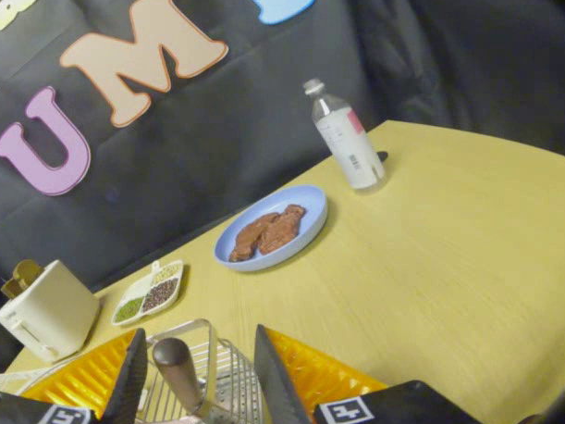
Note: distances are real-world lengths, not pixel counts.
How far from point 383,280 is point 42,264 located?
96.6 cm

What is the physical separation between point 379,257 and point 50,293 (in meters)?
0.550

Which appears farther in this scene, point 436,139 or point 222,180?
point 222,180

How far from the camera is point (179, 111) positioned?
2.196 feet

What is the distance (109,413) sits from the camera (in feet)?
0.199

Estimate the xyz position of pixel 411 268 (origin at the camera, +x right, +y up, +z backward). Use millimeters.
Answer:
(129, -59, -271)

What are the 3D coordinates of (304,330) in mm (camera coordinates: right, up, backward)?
(26, -124, -263)

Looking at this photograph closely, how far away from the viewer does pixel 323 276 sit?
32.6 centimetres

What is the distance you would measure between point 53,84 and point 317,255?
0.817 metres

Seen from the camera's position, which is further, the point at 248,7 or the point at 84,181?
the point at 84,181

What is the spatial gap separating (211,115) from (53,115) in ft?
1.463

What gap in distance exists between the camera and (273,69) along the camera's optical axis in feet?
2.099

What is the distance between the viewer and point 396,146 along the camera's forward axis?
53.1 cm

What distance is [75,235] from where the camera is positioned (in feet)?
2.397

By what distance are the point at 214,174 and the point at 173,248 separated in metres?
0.269

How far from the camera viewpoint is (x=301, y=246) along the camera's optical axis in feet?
1.250

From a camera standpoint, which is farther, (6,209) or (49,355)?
(6,209)

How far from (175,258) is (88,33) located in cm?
71.4

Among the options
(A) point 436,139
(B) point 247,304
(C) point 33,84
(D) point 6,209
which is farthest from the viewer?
(D) point 6,209

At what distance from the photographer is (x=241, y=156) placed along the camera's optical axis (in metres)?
0.730

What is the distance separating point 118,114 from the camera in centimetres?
64.4

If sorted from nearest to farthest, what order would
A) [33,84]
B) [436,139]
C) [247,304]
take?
[247,304], [436,139], [33,84]

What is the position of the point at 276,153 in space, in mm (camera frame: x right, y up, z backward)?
(-11, 161, -719)
